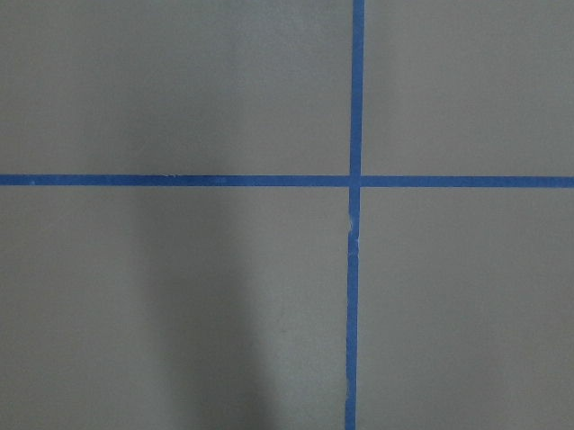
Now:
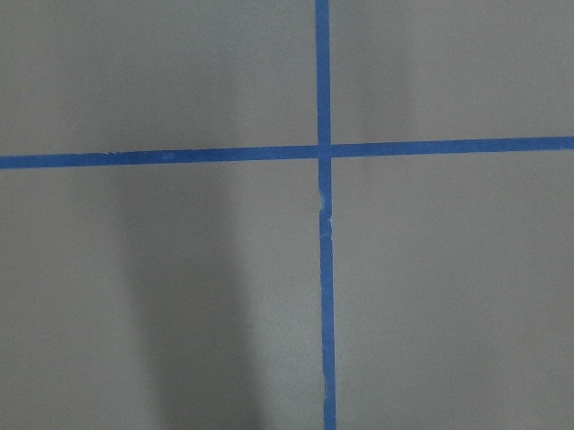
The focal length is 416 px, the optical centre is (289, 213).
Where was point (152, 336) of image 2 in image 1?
[196, 338]
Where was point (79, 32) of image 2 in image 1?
[150, 72]
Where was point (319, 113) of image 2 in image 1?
[352, 149]
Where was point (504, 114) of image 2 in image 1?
[508, 156]
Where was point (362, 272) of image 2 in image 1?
[383, 287]
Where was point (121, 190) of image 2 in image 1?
[177, 207]
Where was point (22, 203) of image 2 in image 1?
[89, 216]
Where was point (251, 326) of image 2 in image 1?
[284, 332]
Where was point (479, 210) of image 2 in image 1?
[486, 236]
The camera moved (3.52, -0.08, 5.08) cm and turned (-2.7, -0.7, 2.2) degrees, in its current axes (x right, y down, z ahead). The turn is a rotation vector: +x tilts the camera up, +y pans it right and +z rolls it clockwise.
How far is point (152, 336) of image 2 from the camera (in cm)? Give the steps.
Same point in image 1: (196, 338)
Lens distortion: small
Corrected for the turn = (196, 338) rotated by (2.7, 0.7, -2.2) degrees = (207, 320)
Shift in x = 207 - 152 = 55 px
Pixels from centre = 207 - 289 = -82 px
Depth = (focal length × move right - pixels from centre × move ahead) / shift = (416 × 3.52 - (-82) × 5.08) / 55 = (1464.32 - (-416.56)) / 55 = 1880.88 / 55 = 34.2 cm
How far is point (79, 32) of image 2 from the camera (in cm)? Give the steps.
Same point in image 1: (150, 72)
Lens distortion: small
Corrected for the turn = (150, 72) rotated by (2.7, 0.7, -2.2) degrees = (148, 56)
Shift in x = 148 - 79 = 69 px
Pixels from centre = 148 - 289 = -141 px
Depth = (focal length × move right - pixels from centre × move ahead) / shift = (416 × 3.52 - (-141) × 5.08) / 69 = (1464.32 - (-716.28)) / 69 = 2180.6 / 69 = 31.6 cm
